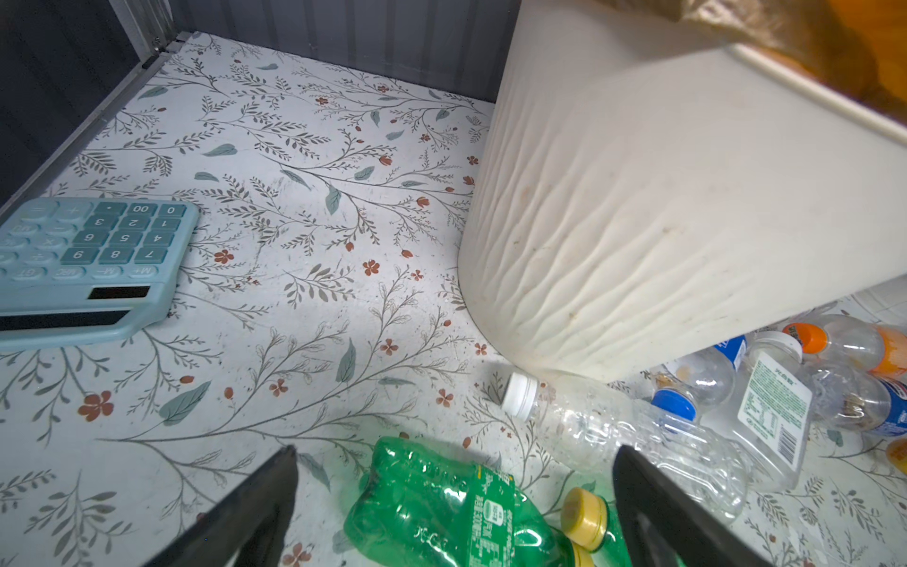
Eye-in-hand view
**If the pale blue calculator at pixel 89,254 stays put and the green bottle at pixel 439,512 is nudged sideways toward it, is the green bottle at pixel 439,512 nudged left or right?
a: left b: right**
a

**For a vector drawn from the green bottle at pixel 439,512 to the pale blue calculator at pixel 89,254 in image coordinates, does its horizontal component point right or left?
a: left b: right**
a

